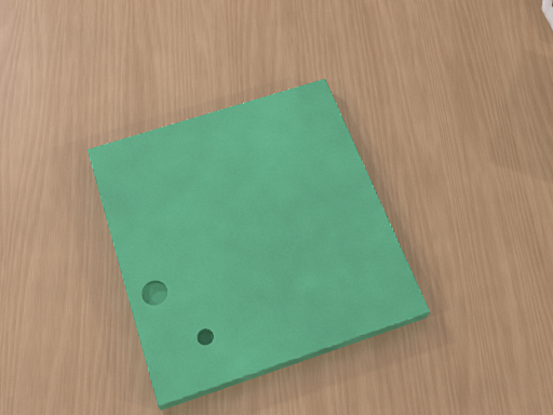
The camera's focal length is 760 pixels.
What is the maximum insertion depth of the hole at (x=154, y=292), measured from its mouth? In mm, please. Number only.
4
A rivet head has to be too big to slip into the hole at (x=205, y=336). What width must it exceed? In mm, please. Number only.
8
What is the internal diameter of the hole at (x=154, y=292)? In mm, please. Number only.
13
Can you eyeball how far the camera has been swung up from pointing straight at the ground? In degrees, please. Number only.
25
